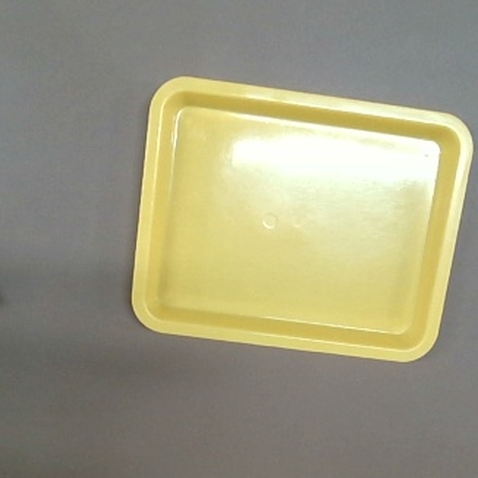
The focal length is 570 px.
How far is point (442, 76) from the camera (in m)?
0.59
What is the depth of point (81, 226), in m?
0.62
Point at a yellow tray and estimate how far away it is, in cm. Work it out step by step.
Position in the image: (302, 100)
Edge pixels: (140, 200), (455, 243)
Span in pixels = sqrt((455 - 140)^2 + (243 - 200)^2) = 318 px
Actual span ≈ 33.3 cm
Distance = focal length * actual span / span in pixels = 570 * 33.3 / 318 = 59.7 cm
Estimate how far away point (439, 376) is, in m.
0.65
